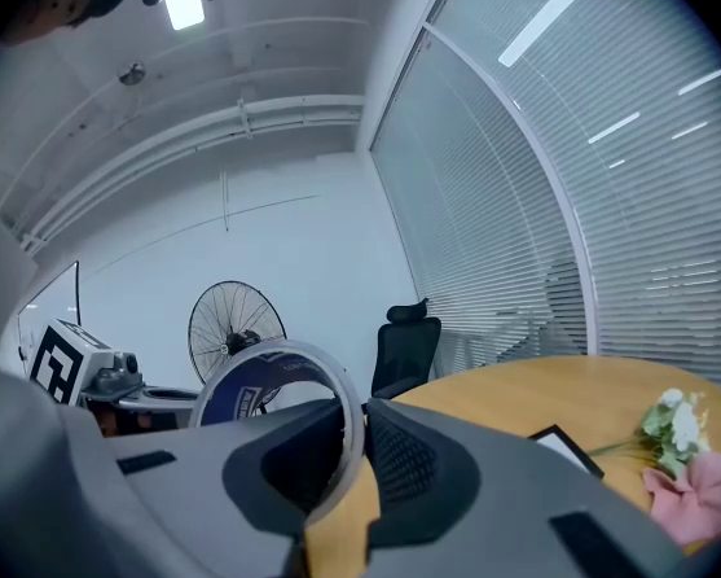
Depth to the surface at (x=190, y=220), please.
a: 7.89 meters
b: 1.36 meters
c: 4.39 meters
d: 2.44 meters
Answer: b
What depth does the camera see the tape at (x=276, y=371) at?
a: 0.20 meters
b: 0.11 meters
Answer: b
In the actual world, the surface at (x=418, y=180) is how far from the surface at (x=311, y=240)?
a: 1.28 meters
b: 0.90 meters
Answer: b
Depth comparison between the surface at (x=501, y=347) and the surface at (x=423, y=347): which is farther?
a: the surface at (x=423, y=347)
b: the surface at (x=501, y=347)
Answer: a
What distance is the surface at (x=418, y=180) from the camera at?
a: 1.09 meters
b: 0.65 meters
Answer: a
